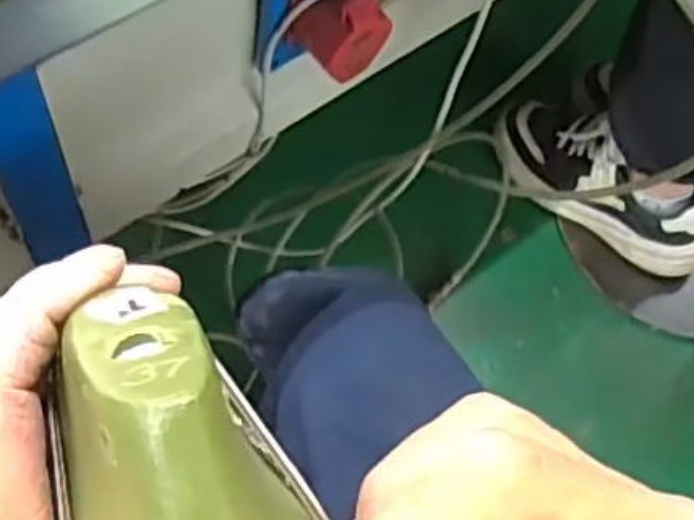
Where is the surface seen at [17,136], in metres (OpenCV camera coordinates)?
(-0.231, -0.086, 0.635)

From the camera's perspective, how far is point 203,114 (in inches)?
33.21

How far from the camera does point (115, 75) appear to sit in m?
0.763

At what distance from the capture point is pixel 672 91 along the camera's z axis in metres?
0.918

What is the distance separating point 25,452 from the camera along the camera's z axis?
215mm

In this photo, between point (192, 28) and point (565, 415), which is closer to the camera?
point (192, 28)

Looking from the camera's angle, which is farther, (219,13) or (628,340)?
(628,340)

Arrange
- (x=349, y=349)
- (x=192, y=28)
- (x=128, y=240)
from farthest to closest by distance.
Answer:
(x=128, y=240) > (x=192, y=28) > (x=349, y=349)

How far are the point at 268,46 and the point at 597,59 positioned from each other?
0.565m

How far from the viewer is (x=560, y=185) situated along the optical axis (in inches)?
45.16

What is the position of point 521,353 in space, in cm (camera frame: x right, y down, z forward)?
(20.7, 11.2, 110.7)

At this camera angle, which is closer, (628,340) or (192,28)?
(192,28)

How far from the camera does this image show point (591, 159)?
44.11 inches

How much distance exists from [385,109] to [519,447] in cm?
97.9

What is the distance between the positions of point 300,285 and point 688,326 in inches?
26.40

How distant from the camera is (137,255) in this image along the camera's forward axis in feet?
3.451

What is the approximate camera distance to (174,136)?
835 millimetres

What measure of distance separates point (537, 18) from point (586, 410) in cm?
47.0

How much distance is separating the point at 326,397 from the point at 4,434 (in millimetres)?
298

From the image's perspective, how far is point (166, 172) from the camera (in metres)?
0.849

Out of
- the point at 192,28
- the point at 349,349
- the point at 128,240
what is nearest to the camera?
the point at 349,349

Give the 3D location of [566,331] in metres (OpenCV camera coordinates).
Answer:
(0.264, 0.086, 1.121)

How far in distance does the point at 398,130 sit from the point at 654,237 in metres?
0.331
